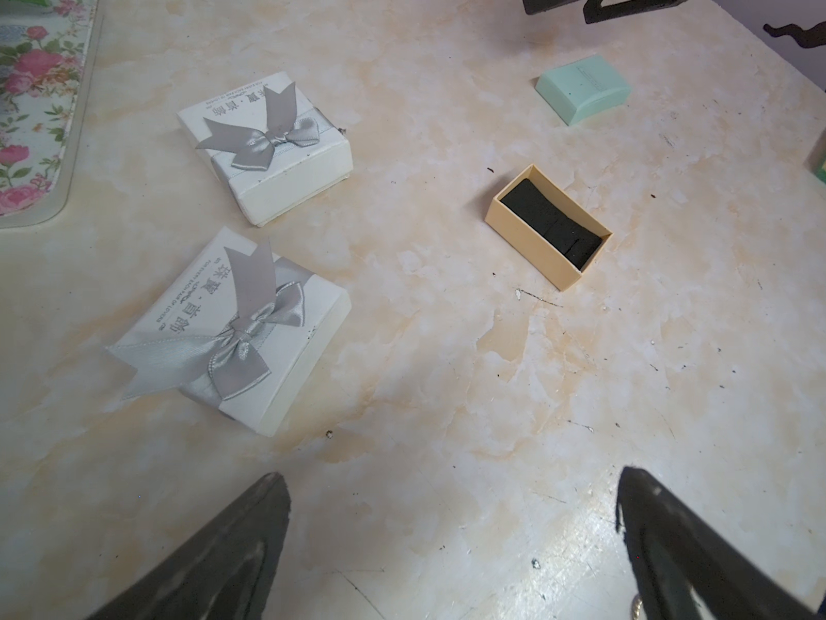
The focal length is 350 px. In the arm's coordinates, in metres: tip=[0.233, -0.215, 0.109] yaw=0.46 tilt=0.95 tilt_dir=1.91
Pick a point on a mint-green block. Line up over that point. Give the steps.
Mint-green block: at (582, 87)
Going straight down, the gripper lands at: (418, 488)
Offset right in the image ≈ 0.136 m
Offset up in the image ≈ 0.309 m
Image right, in the arm's axes = (cos(yaw), sin(yaw)) = (cos(0.46), sin(0.46)) = (0.896, 0.444)
Image up, in the arm's axes = (-sin(yaw), cos(yaw)) = (-0.444, 0.896)
Move = offset right * image right + offset up * image up = 0.136 * (0.896, 0.444) + 0.309 * (-0.444, 0.896) = (-0.015, 0.337) m
Target = tip + move = (0.233, -0.215) + (-0.015, 0.337) = (0.218, 0.122) m
Length of the move = sqrt((-0.015)^2 + 0.337^2) = 0.337 m
Lined up before moving (within 0.02 m)? 0.337 >= 0.02, so no
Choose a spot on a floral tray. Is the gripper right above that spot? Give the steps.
Floral tray: at (51, 52)
Going straight down, the gripper lands at: (418, 488)
Offset right in the image ≈ -0.272 m
Offset up in the image ≈ 0.257 m
Image right, in the arm's axes = (cos(yaw), sin(yaw)) = (cos(0.46), sin(0.46)) = (0.896, 0.444)
Image up, in the arm's axes = (-sin(yaw), cos(yaw)) = (-0.444, 0.896)
Move = offset right * image right + offset up * image up = -0.272 * (0.896, 0.444) + 0.257 * (-0.444, 0.896) = (-0.358, 0.110) m
Target = tip + move = (0.233, -0.215) + (-0.358, 0.110) = (-0.125, -0.105) m
Length of the move = sqrt((-0.358)^2 + 0.110^2) = 0.375 m
Lined up (within 0.02 m)? 0.375 >= 0.02, so no
